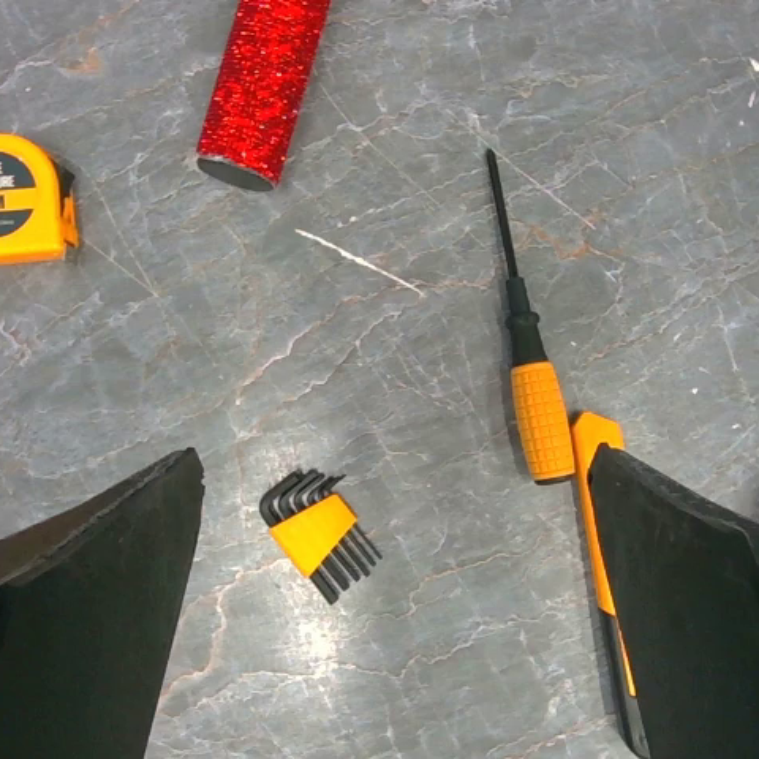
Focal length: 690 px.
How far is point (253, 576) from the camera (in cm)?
32.4
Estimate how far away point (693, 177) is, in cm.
33.4
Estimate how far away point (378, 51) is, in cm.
33.5
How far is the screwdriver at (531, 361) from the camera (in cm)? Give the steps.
True span ≈ 16.1 cm
Endpoints: (489, 151), (555, 481)
Apparent span = sqrt((555 - 489)^2 + (481 - 151)^2) = 337 px
Distance = focal length * true span / apparent span = 690 * 16.1 / 337 = 33.0 cm
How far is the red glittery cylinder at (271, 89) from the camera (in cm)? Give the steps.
True span ≈ 3.7 cm
Endpoints: (219, 75), (301, 98)
Apparent span = sqrt((301 - 219)^2 + (98 - 75)^2) = 85 px
Distance = focal length * true span / apparent span = 690 * 3.7 / 85 = 30.0 cm
